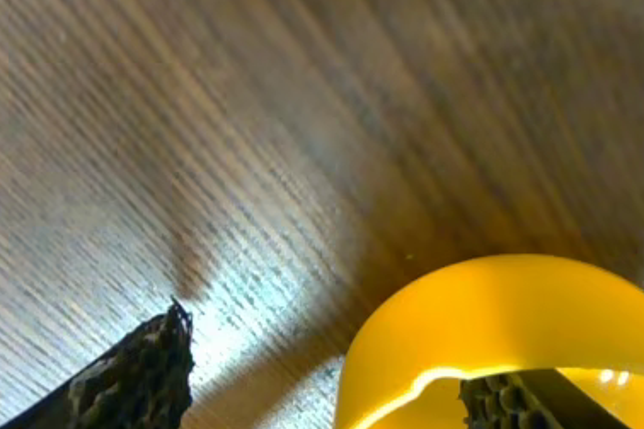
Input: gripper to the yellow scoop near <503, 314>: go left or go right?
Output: Right, no doubt.
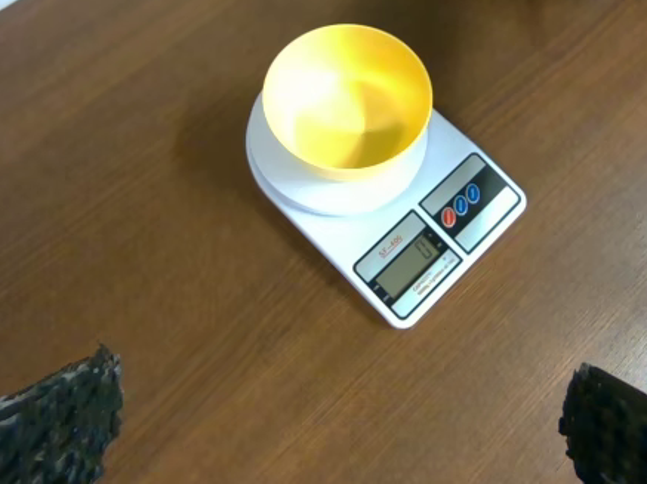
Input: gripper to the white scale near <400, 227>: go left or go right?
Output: Right, no doubt.
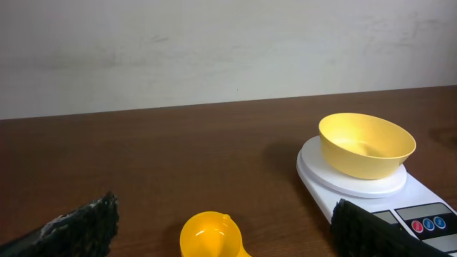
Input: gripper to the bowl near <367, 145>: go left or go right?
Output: Right, no doubt.
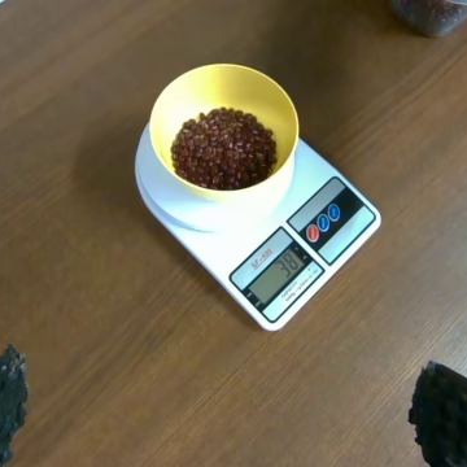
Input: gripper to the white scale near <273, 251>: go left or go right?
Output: Right, no doubt.
